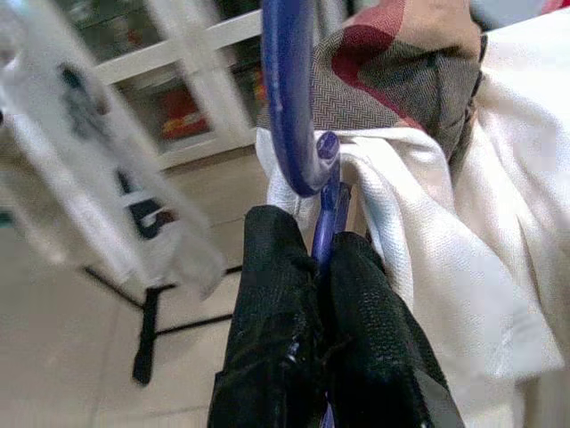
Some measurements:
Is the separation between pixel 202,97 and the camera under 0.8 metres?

No.

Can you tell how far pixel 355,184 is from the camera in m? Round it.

0.10

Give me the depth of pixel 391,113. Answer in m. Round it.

0.14

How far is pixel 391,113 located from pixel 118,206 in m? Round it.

0.46

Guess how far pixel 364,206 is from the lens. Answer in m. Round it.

0.10

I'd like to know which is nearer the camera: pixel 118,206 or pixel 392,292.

pixel 392,292

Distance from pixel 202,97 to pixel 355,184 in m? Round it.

1.12

